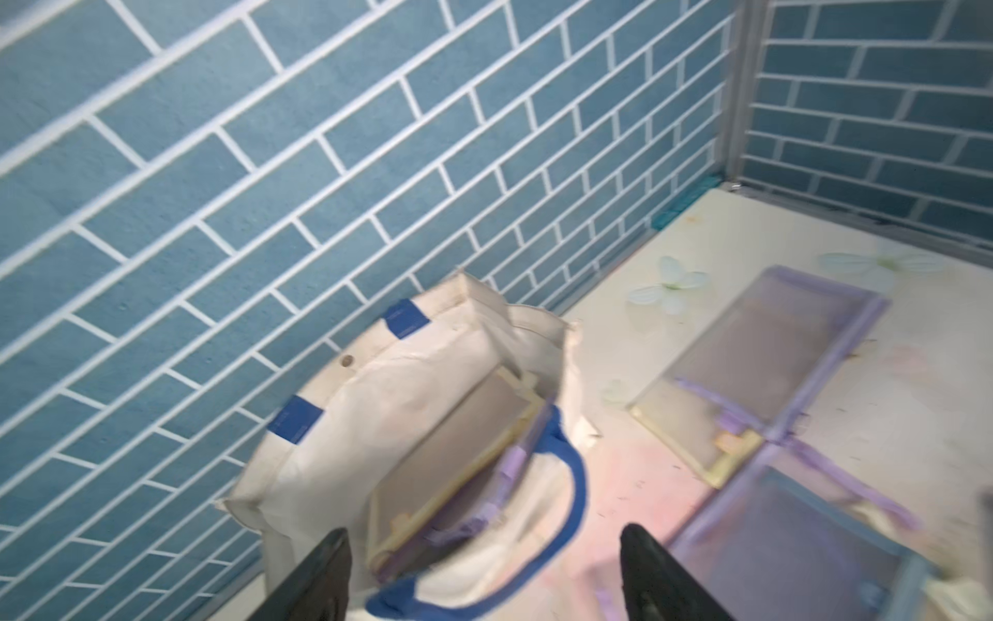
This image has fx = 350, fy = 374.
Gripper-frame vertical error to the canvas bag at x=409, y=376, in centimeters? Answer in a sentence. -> The gripper should go 14.3 centimetres down.
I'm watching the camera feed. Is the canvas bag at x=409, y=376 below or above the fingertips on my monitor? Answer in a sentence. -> In the camera image, the canvas bag at x=409, y=376 is above the fingertips.
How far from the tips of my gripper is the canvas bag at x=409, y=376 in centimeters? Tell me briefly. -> 32.9 centimetres from the fingertips.
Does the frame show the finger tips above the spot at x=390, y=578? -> Yes.
